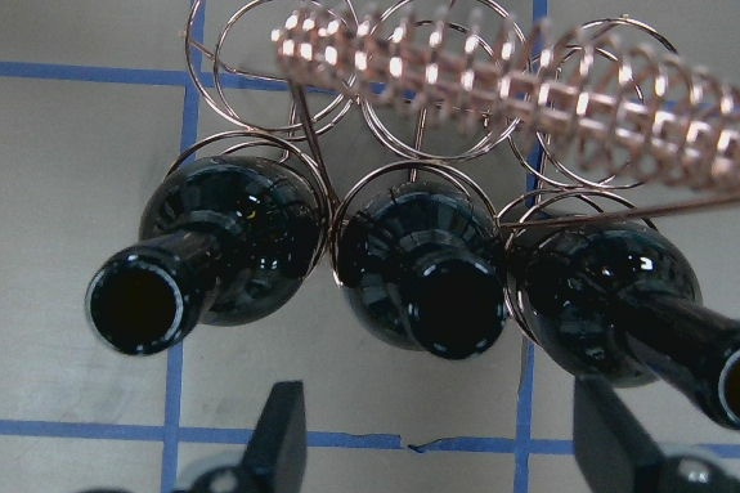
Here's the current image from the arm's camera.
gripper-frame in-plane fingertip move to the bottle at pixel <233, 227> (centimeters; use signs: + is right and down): (-7, -4)
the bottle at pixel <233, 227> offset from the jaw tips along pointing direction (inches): 2
